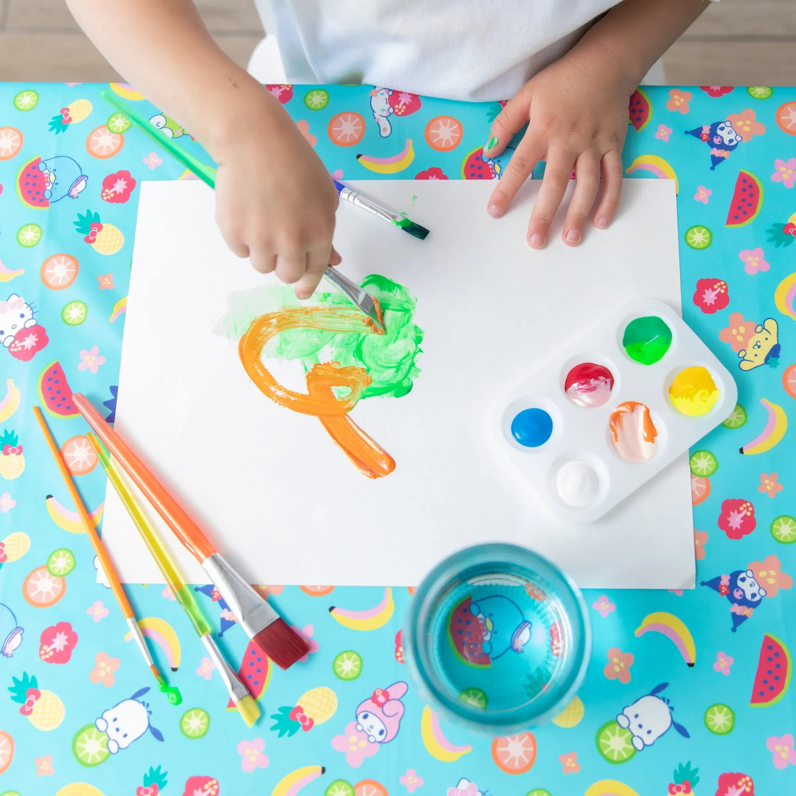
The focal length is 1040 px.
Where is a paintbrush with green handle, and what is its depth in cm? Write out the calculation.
Position in the image: (178, 586)
Opposite edges: (90, 431), (254, 720)
Apparent span = sqrt((254 - 90)^2 + (720 - 431)^2) = 332 px
Actual span: about 16.8 cm
Distance = focal length * actual span / apparent span = 1040 * 16.8 / 332 = 52.6 cm
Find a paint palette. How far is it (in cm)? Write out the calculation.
Position in the image: (613, 409)
Opposite edges: (520, 476), (704, 344)
Apparent span = sqrt((704 - 520)^2 + (476 - 344)^2) = 226 px
Actual span: about 11.7 cm
Distance = focal length * actual span / apparent span = 1040 * 11.7 / 226 = 53.8 cm
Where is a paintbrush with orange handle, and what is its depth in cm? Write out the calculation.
Position in the image: (107, 563)
Opposite edges: (33, 408), (172, 702)
Apparent span = sqrt((172 - 33)^2 + (702 - 408)^2) = 325 px
Actual span: about 16.4 cm
Distance = focal length * actual span / apparent span = 1040 * 16.4 / 325 = 52.5 cm
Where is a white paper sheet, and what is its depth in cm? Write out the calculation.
Position in the image: (425, 426)
Opposite edges: (118, 410), (676, 307)
Apparent span = sqrt((676 - 118)^2 + (410 - 307)^2) = 567 px
Actual span: about 29.6 cm
Distance = focal length * actual span / apparent span = 1040 * 29.6 / 567 = 54.3 cm
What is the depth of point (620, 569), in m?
0.516
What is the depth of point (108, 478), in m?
0.541
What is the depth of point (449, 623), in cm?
49.8
